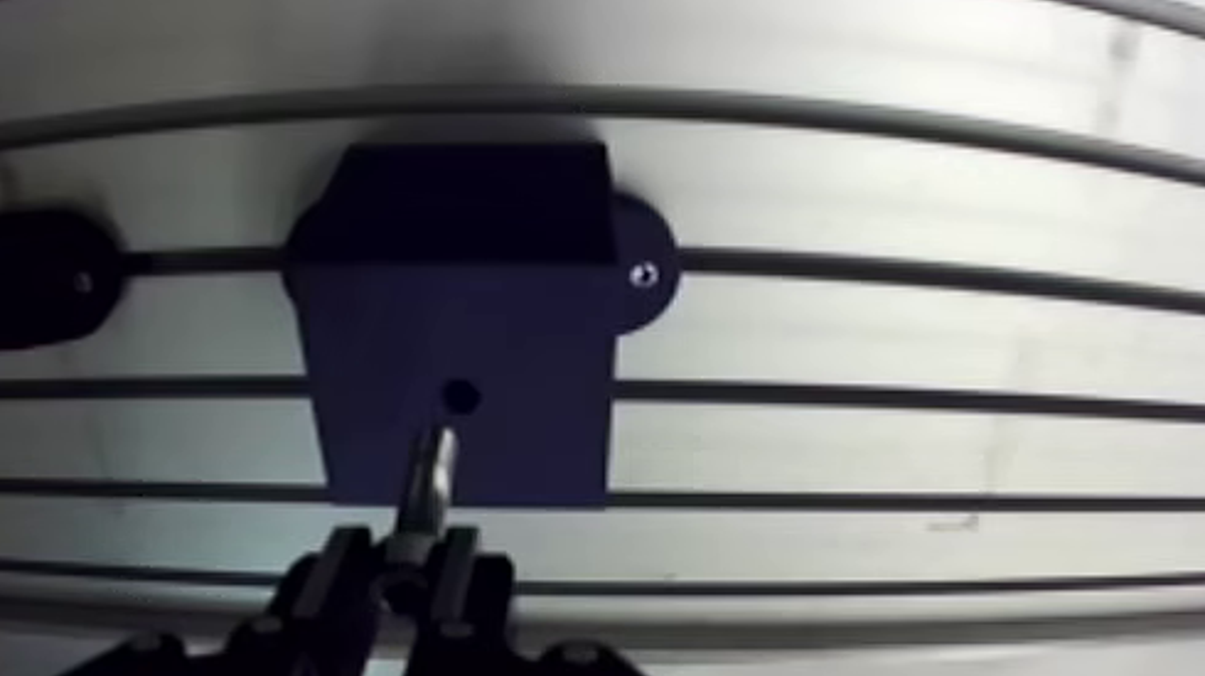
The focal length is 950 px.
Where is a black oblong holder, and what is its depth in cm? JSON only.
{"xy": [478, 266], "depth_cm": 20.3}
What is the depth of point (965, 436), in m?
0.325
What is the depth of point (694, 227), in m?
0.272
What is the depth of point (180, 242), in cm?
27.2
